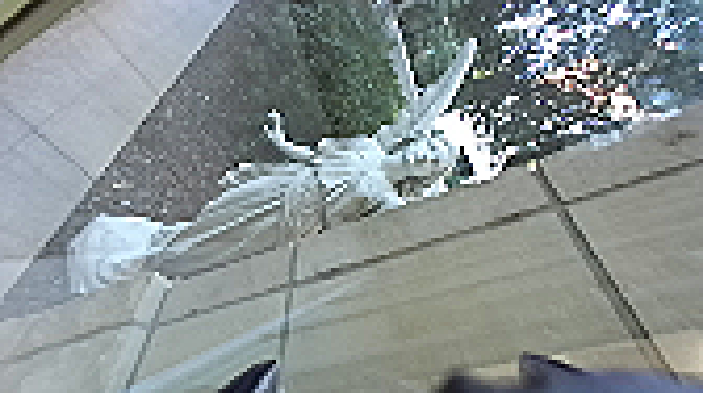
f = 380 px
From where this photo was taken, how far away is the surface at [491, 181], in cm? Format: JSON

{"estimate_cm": 52.3}

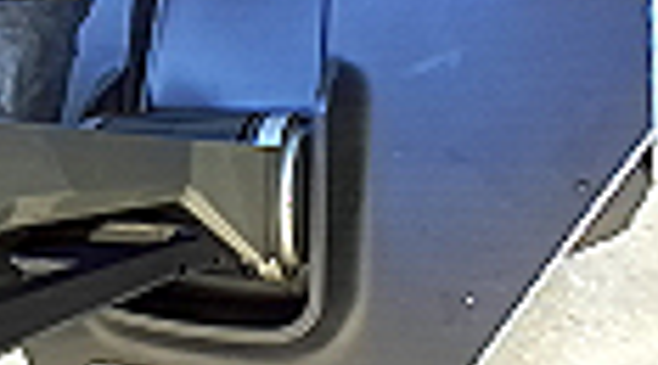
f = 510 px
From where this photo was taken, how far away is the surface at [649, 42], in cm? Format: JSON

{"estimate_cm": 39.2}

